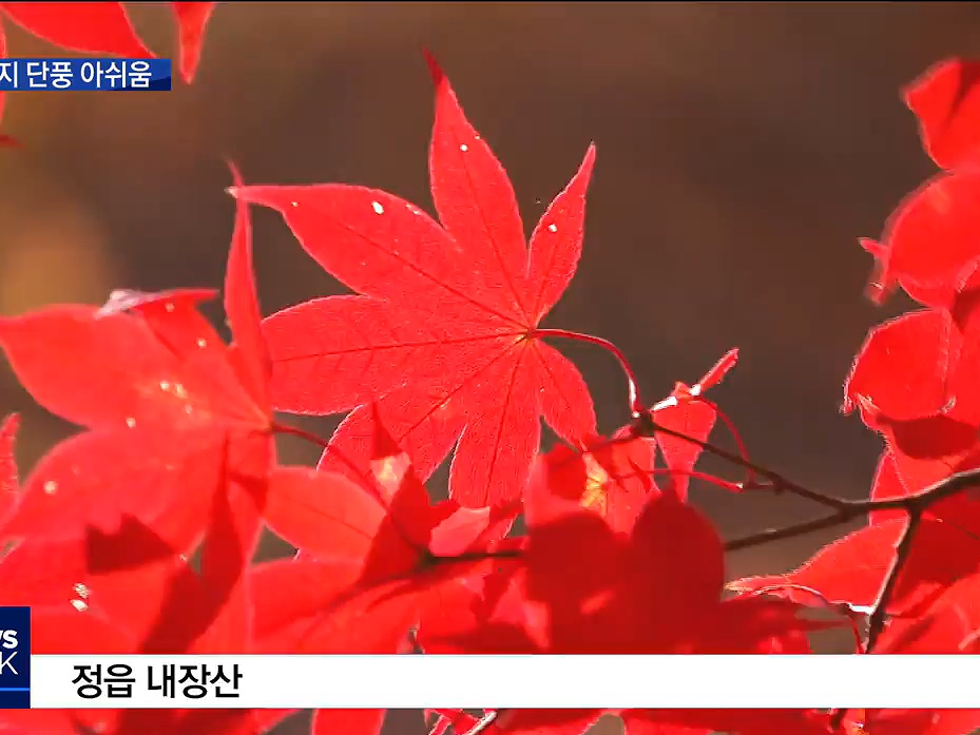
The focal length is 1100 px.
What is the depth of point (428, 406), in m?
0.151
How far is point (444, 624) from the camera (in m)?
0.131
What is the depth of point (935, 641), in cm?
12.4
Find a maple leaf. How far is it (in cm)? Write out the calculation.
Position in the image: (434, 315)
Endpoints: (434, 63), (466, 505)
Size in pixels = √((466 - 434)² + (505 - 63)²) = 443 px
Real size ≈ 6.0 cm
Depth = focal length · real size / size in pixels = 1100 · 6.0 / 443 = 14.9 cm
